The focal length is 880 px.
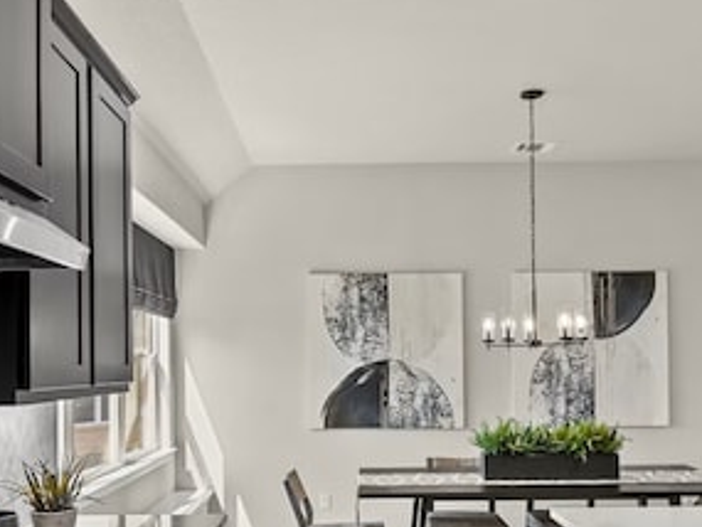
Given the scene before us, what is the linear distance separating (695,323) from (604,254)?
0.83 metres

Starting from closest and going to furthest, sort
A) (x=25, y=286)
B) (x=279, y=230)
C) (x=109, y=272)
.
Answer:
(x=25, y=286) → (x=109, y=272) → (x=279, y=230)

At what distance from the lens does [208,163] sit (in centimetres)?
560

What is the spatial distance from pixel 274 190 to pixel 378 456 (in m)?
2.08

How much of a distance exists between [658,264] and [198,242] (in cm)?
332

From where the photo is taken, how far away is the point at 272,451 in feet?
20.6

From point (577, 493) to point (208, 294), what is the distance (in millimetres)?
3128

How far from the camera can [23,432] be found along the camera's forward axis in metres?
2.97

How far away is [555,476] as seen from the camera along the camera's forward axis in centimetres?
462

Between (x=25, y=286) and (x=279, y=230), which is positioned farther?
(x=279, y=230)

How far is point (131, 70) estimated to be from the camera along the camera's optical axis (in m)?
3.85

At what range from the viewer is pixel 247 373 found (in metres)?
6.36

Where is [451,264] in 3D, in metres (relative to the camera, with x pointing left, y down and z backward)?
(-0.73, 0.02, -6.45)

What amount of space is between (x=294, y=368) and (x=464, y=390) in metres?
1.24

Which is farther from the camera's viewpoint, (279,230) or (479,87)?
(279,230)

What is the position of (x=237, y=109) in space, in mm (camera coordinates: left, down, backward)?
(645, -861, -5091)

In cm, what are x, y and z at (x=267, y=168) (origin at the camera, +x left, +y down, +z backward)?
(61, -68, -651)

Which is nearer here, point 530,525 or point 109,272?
point 109,272

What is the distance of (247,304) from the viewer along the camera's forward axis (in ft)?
21.0

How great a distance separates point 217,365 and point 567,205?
281 cm

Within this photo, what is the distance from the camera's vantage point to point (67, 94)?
2274 millimetres

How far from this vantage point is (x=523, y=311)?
638 cm

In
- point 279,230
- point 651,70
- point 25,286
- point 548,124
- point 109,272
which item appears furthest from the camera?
point 279,230
